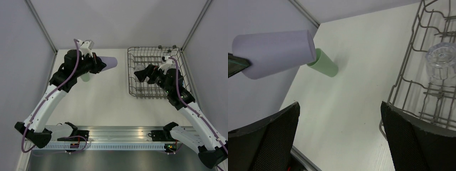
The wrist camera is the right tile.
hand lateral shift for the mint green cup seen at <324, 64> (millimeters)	62 left
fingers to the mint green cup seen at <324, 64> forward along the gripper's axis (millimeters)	348
